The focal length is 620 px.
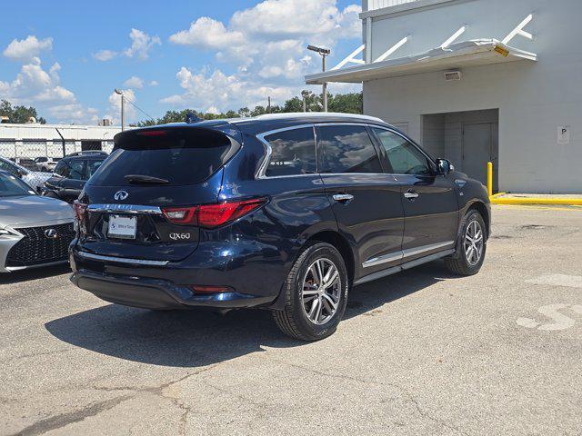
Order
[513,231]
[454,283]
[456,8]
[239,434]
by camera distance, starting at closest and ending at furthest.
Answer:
[239,434] → [454,283] → [513,231] → [456,8]

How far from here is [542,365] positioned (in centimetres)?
438

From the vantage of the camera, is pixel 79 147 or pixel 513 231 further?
pixel 79 147

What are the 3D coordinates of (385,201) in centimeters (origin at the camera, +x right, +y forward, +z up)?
(88, 579, 16)

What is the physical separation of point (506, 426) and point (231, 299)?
201 centimetres

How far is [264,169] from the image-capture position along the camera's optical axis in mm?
4785

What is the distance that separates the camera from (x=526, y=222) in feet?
41.1

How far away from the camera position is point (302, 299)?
4848mm

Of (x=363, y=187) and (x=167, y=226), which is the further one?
(x=363, y=187)

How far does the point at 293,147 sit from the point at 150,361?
2.06 metres

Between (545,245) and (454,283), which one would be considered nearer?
(454,283)

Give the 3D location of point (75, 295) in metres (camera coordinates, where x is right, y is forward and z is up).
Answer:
(-2.43, 6.95, -0.88)

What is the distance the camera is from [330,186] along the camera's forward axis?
519 centimetres

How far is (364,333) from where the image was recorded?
5.25 meters

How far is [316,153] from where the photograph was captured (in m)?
5.33

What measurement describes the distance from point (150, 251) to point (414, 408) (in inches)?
85.7

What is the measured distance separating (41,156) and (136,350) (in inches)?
1802

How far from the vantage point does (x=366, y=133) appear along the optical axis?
598 centimetres

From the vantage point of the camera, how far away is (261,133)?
4922 millimetres

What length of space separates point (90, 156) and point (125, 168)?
8.81m

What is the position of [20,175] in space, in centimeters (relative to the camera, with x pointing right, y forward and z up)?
(-543, 1238, 85)

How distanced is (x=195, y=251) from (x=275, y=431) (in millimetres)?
1483

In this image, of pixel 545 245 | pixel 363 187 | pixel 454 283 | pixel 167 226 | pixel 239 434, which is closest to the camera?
pixel 239 434
